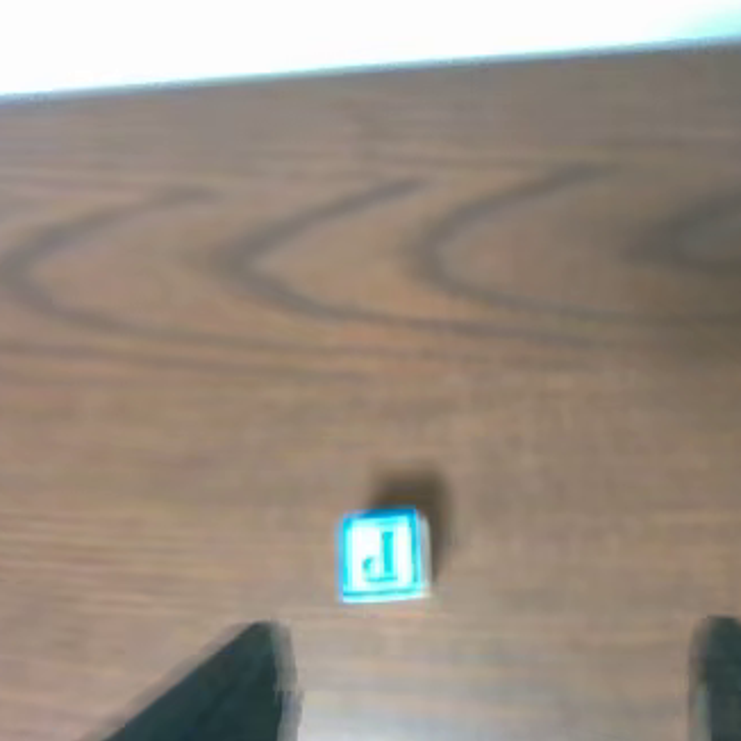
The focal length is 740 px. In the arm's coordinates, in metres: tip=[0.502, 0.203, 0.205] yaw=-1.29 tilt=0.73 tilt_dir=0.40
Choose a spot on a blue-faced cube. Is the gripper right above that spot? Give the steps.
Blue-faced cube: at (385, 533)
Going straight down, the gripper lands at: (539, 643)
Error right in the image ≈ -0.057 m
Error up in the image ≈ 0.040 m
Image right, in the arm's axes = (cos(yaw), sin(yaw)) = (cos(-1.29), sin(-1.29)) = (0.277, -0.961)
Image up, in the arm's axes = (-sin(yaw), cos(yaw)) = (0.961, 0.277)
Move = error right × image right + error up × image up = -0.057 × (0.277, -0.961) + 0.040 × (0.961, 0.277) = (0.023, 0.066) m
New position = tip + move = (0.502, 0.203) + (0.023, 0.066) = (0.525, 0.269) m
Distance to move = √(0.023² + 0.066²) = 0.070 m
Lined up (within 0.02 m)? 0.070 ≥ 0.02, so no
